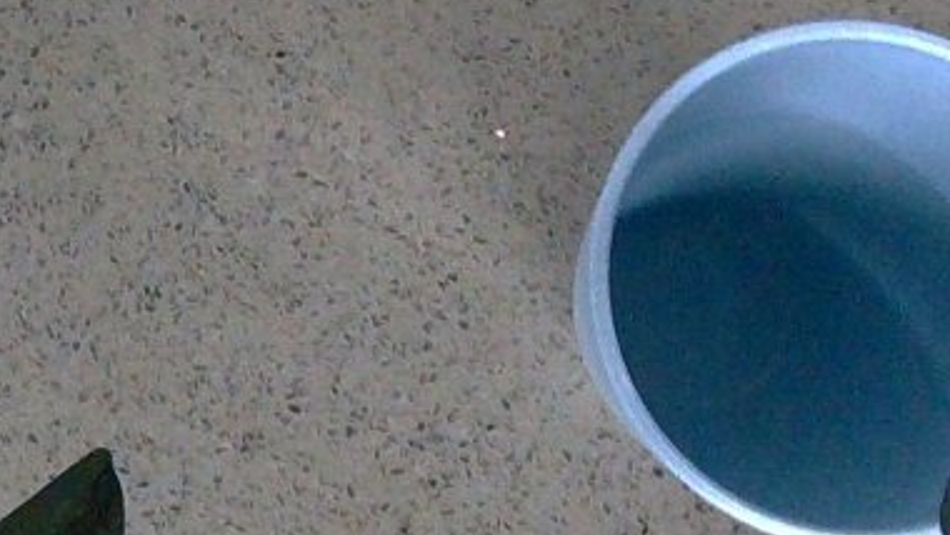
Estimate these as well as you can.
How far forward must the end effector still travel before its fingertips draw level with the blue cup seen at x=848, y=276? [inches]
5.0
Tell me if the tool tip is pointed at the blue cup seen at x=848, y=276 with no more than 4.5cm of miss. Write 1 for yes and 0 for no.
0
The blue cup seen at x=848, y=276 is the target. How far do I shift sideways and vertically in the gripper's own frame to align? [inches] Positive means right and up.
3.6, -1.9
